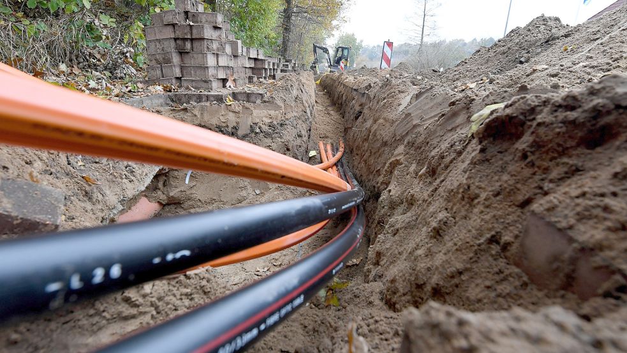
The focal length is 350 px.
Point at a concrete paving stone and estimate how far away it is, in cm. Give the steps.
Pixel: (198, 97)
Edges: (171, 97), (226, 96)
Size in pixels = √((226 − 171)² + (97 − 96)²) = 55 px
True size ≈ 20.0 cm
Distance = focal length × true size ÷ size in pixels = 350 × 20.0 ÷ 55 = 127.3 cm
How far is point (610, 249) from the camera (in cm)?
39.9
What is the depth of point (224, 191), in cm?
120.5
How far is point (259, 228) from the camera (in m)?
0.536
